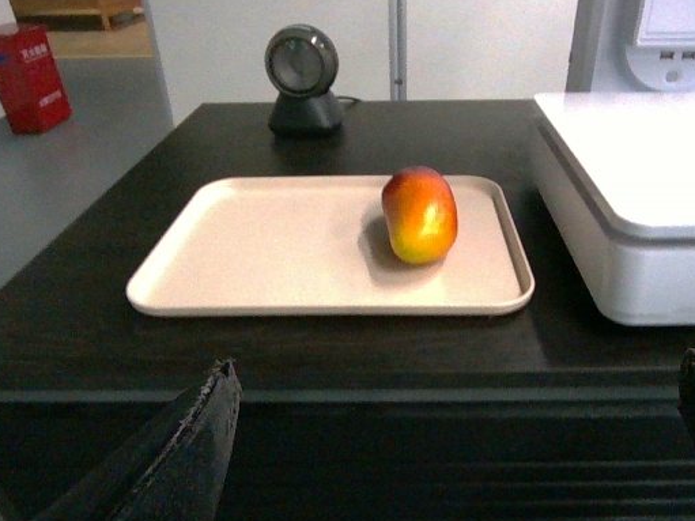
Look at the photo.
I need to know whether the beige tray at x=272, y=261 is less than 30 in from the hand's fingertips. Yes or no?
yes
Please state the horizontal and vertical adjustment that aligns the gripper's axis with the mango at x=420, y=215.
Right by 0.004 m / down by 0.124 m.
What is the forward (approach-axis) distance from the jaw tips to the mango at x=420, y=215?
About 0.299 m.
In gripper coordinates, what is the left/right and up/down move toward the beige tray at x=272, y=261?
Left by 0.118 m / down by 0.172 m.
